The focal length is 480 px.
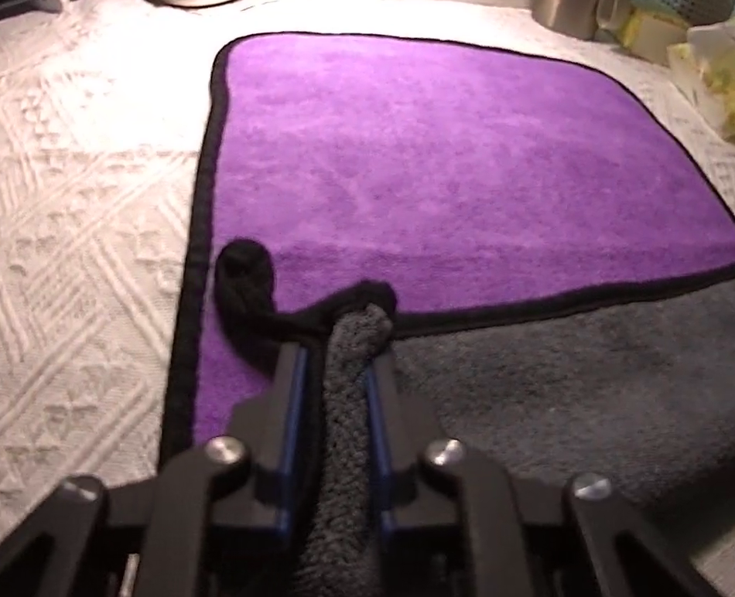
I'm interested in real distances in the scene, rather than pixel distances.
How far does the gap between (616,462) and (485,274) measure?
0.266 ft

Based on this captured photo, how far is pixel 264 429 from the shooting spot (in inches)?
3.42

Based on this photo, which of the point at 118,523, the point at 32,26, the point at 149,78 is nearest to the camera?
the point at 118,523

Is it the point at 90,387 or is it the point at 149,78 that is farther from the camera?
the point at 149,78

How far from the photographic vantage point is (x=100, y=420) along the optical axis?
11.8cm

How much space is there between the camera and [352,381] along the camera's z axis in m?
0.121

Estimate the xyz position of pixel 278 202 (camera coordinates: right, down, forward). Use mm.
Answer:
(-33, -36, 174)

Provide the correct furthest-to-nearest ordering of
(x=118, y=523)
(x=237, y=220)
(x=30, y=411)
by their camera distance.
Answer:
(x=237, y=220) → (x=30, y=411) → (x=118, y=523)

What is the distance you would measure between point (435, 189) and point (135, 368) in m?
0.135

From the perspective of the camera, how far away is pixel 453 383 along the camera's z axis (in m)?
0.134

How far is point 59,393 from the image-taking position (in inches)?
4.69

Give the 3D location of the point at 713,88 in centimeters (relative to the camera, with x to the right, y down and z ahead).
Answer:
(29.5, -16.2, 28.9)

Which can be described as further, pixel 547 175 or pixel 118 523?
pixel 547 175

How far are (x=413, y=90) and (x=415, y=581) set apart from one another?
0.763 ft

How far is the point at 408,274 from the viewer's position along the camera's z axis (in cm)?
16.3

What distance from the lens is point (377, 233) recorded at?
172 millimetres

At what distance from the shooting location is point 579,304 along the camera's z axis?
0.535 feet

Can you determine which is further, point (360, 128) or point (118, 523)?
point (360, 128)

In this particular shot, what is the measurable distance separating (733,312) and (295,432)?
198mm

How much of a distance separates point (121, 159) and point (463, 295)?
0.152 m

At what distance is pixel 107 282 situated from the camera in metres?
0.145

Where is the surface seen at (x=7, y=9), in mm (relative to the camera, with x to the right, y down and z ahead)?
(-309, -242, 262)

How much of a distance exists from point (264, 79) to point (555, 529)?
239 mm
